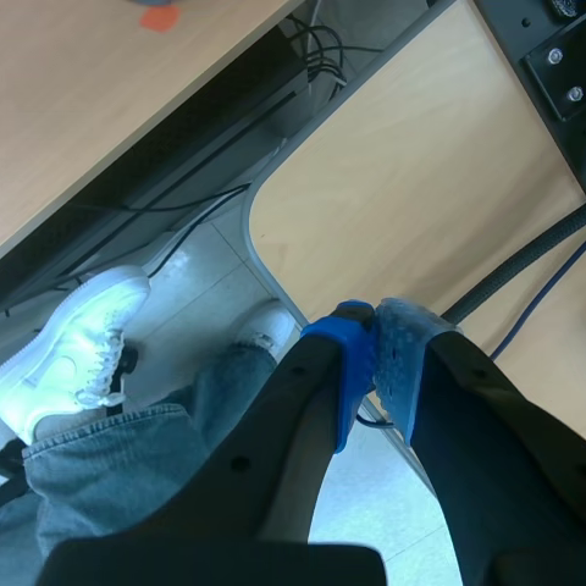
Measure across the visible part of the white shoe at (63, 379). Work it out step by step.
True span ≈ 26.9 cm
Opposite edges: (15, 430), (149, 292)
Span in the image = √((149 − 15)² + (430 − 292)²) = 192 px
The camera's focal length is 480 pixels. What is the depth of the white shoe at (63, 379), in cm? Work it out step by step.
Depth = focal length × true span ÷ span in the image = 480 × 26.9 ÷ 192 = 67.2 cm
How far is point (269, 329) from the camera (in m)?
1.15
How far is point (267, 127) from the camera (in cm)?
68.1
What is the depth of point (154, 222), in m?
0.77
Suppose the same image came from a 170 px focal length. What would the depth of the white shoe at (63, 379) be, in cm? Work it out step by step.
Depth = focal length × true span ÷ span in the image = 170 × 26.9 ÷ 192 = 23.8 cm
